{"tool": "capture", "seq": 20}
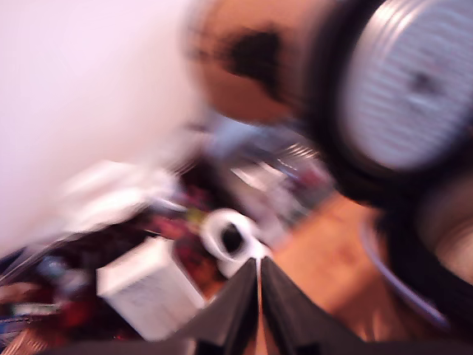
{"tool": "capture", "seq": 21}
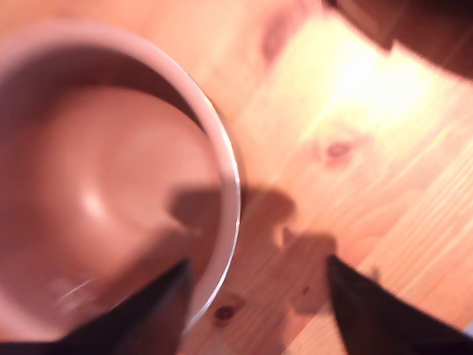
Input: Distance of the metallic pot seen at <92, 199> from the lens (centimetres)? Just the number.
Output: 27.4
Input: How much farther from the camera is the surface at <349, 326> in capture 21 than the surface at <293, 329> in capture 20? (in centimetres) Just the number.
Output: 2.5
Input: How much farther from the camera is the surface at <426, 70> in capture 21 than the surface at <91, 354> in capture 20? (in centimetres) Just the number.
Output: 18.2
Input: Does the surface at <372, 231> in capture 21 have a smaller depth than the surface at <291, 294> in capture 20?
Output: No
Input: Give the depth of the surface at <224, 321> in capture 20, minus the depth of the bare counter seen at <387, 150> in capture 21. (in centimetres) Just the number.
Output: -16.3
